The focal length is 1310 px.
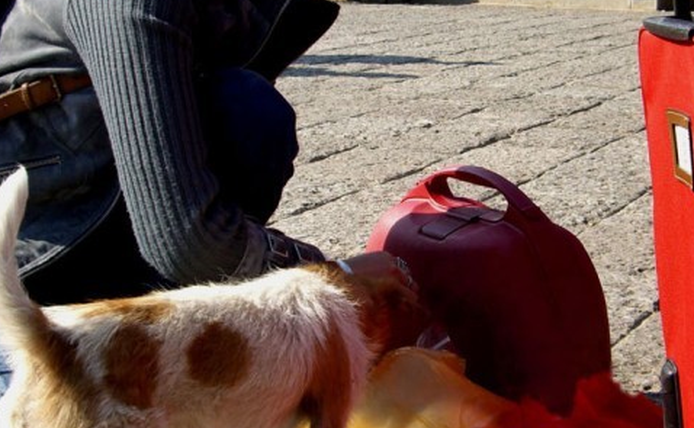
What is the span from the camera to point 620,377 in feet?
9.38

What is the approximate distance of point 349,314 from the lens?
2.14 m

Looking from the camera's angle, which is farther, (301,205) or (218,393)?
(301,205)

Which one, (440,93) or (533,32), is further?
(533,32)

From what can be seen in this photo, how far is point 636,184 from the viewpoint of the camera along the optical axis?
4711 millimetres

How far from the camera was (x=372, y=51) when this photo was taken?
29.6ft

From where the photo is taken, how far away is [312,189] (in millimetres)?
4748

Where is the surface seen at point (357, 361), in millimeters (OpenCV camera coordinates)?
(18, 241, 2147)

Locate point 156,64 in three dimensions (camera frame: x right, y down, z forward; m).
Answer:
(-0.29, -0.23, 2.05)

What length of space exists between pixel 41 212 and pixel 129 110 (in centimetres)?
35

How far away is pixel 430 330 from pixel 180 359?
743mm

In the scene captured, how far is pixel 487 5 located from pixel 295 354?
38.2 ft

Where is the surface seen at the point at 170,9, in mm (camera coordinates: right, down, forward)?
(-278, -324, 2096)

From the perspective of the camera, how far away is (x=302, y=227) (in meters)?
4.20

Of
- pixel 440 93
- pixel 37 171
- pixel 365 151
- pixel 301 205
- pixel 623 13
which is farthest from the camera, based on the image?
pixel 623 13

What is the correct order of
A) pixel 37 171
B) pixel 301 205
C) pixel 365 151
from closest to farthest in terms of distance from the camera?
1. pixel 37 171
2. pixel 301 205
3. pixel 365 151

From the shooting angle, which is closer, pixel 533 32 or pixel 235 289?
pixel 235 289

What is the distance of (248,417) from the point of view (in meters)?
2.02

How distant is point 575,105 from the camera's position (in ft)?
21.5

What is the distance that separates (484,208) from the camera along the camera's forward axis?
8.69 feet

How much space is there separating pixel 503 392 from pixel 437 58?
6.21 m

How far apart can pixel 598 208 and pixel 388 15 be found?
7.92 metres

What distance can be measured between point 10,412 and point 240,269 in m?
0.43
